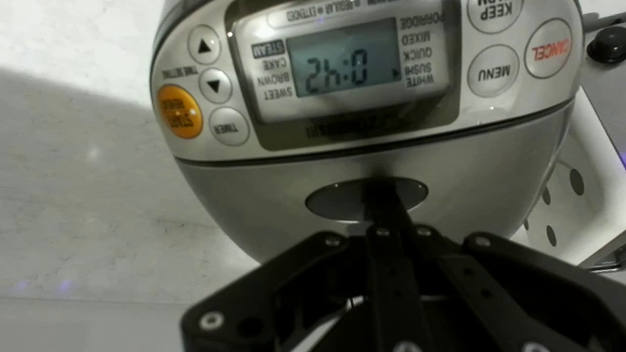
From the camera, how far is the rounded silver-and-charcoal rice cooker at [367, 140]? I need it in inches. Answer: Estimated at 6.0 in.
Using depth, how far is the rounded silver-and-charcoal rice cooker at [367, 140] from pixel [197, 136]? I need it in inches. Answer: 3.0 in or so.
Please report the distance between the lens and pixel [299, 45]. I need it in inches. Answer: It's roughly 5.4 in from the lens.
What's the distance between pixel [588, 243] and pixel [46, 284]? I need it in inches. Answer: About 28.2 in.
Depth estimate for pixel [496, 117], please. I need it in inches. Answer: I'd estimate 5.9 in.
